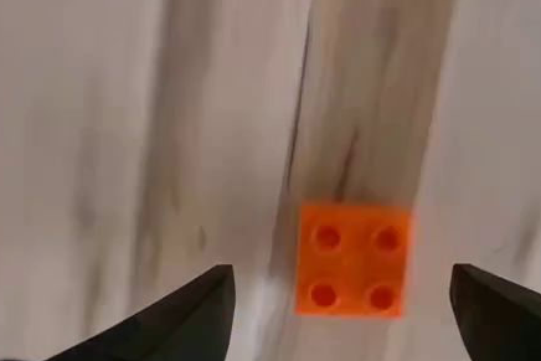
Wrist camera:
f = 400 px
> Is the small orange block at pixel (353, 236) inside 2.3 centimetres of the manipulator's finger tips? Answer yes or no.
Yes.
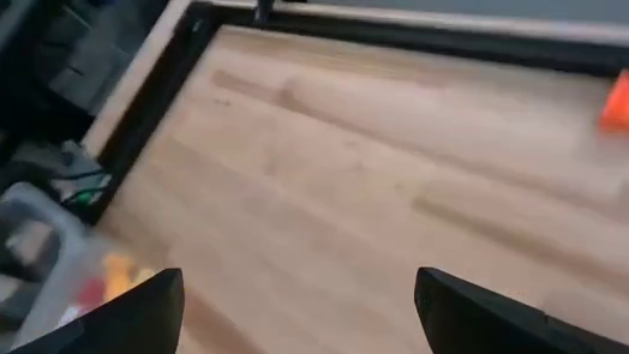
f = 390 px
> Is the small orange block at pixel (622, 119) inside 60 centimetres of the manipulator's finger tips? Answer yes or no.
Yes.
